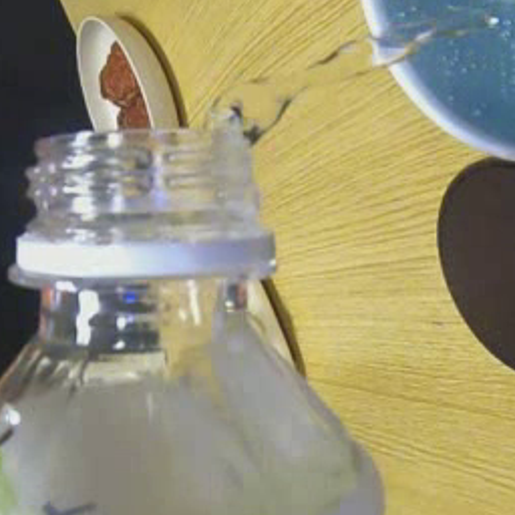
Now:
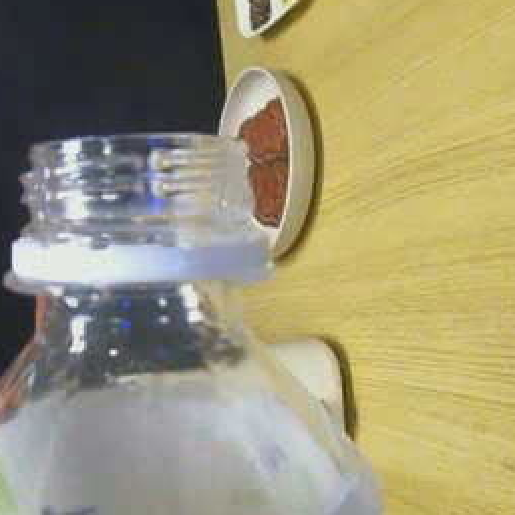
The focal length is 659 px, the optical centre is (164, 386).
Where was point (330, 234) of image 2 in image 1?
hidden
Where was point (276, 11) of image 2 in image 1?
out of view
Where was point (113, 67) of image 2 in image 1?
out of view
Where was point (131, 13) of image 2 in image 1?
out of view
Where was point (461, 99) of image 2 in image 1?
out of view
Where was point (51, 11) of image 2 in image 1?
out of view
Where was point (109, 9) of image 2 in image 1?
out of view
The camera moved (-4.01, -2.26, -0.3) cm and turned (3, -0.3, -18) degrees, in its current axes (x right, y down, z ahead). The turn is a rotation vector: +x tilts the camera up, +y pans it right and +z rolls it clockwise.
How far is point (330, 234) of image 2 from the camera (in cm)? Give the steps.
Match in image 1: hidden, so can't triangulate
Estimated depth ≈ 46.7 cm
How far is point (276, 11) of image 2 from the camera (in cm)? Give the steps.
Match in image 1: out of view, so can't triangulate
Estimated depth ≈ 48.7 cm
